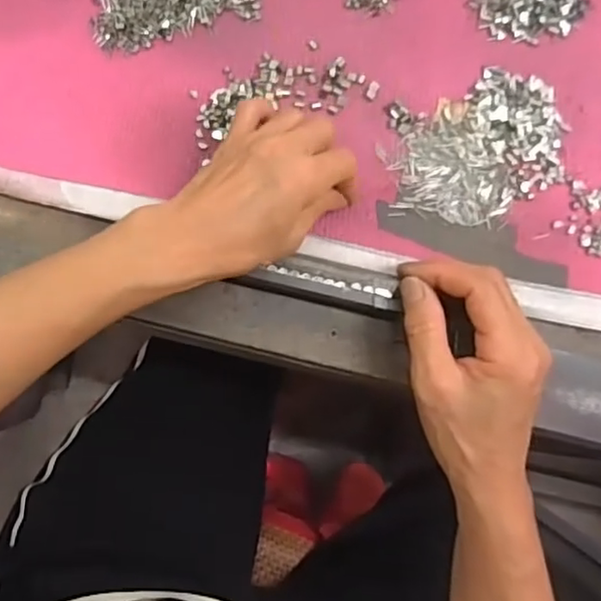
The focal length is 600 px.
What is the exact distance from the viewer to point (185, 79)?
1.313ft

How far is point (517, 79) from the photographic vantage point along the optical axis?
0.438 metres

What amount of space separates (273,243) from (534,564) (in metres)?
0.219

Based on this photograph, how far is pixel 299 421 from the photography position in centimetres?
111.5

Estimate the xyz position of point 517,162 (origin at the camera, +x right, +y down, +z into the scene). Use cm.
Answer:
(13.8, -9.5, 42.7)

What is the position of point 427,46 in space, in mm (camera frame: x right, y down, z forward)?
(86, -183, 435)

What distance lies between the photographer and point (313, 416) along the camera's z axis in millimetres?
1113

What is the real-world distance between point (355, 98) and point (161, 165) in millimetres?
142

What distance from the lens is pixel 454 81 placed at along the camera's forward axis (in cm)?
43.3

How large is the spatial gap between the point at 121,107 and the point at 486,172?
0.249 metres

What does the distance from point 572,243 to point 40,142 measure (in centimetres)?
35.4

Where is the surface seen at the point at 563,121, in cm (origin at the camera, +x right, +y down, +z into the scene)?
(17.2, -12.5, 43.9)

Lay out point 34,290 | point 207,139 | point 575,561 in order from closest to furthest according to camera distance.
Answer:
point 34,290 → point 207,139 → point 575,561

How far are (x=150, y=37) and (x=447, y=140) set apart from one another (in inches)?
8.54

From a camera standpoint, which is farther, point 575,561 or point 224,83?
point 575,561

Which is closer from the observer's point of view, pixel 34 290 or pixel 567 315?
pixel 34 290

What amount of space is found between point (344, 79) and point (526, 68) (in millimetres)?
128

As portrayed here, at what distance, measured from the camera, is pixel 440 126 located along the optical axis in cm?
42.5

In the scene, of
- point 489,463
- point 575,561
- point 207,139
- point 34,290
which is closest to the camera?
point 34,290

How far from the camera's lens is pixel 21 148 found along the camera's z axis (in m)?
0.373

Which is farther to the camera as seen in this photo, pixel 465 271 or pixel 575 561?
pixel 575 561

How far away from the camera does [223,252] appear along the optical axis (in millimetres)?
329

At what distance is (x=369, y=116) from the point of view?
1.373ft
